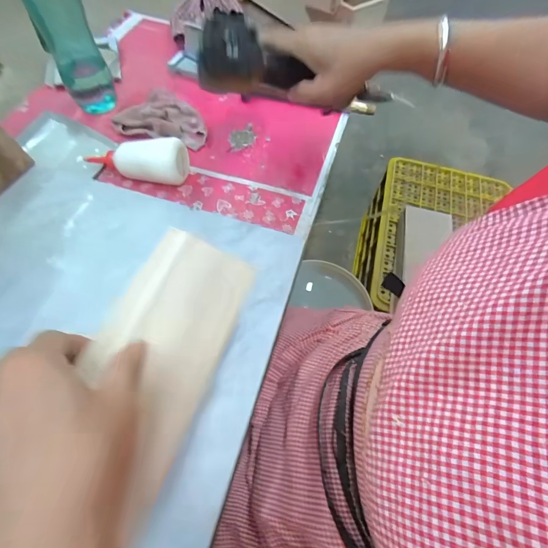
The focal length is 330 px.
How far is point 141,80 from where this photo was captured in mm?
663

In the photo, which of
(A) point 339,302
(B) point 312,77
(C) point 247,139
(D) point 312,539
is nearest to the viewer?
(D) point 312,539

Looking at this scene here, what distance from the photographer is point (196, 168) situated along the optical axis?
535mm

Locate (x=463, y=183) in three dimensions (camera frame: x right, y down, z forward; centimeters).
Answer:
(62.5, -29.7, 110.2)

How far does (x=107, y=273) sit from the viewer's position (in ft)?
1.41

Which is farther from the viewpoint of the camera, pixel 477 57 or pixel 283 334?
pixel 283 334

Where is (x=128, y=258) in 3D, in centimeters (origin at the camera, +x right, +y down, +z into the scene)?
(-19.1, -2.0, 44.1)

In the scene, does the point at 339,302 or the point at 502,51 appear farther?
the point at 339,302

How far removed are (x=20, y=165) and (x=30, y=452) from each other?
1.621 ft

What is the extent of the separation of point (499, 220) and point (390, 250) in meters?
0.76

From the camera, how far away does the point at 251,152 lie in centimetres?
56.6

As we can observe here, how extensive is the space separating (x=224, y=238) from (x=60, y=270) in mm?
208

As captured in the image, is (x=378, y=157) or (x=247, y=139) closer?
(x=247, y=139)

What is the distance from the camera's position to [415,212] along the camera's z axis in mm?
906

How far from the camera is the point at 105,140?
567 mm

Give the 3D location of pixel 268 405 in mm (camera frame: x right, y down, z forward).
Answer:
(-7, 178, 451)

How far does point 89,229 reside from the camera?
0.45m

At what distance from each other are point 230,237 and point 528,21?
14.82 inches

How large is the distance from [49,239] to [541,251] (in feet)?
1.65

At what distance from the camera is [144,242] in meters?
0.46

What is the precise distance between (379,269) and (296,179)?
48.5 centimetres

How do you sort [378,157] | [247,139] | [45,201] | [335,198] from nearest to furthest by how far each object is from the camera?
[45,201] → [247,139] → [335,198] → [378,157]

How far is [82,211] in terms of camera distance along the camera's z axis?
0.46 meters
